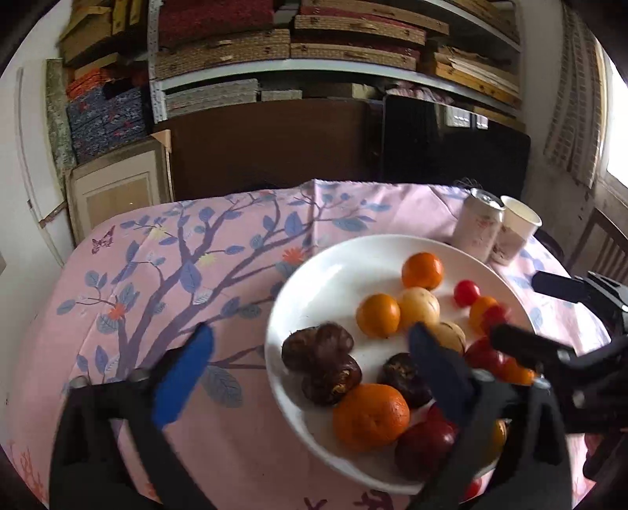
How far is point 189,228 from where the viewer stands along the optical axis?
0.331 m

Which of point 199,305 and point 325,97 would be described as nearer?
point 199,305

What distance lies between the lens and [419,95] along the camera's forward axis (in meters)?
0.816

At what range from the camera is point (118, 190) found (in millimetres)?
772

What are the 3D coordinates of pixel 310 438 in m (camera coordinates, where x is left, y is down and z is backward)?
(0.000, 0.105, -0.113)

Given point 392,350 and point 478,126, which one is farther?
point 478,126

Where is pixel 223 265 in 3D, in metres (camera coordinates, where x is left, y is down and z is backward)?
(0.105, 0.009, -0.280)

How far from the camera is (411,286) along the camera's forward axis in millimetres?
220

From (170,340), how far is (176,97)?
1.009 m

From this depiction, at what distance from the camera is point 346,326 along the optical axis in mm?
207

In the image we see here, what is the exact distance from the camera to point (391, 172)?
91.4 centimetres

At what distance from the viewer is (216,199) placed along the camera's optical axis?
0.397 m

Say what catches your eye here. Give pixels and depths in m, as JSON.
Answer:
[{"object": "plate", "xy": [314, 283], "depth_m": 0.225}, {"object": "dark fruit", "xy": [318, 345], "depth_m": 0.151}]

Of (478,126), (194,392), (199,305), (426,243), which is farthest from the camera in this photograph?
(478,126)

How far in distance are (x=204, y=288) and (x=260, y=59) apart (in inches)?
35.00

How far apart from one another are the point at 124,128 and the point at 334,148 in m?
0.993

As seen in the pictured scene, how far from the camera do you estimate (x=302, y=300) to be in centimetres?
21.0

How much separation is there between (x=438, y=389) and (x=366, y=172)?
1015 mm
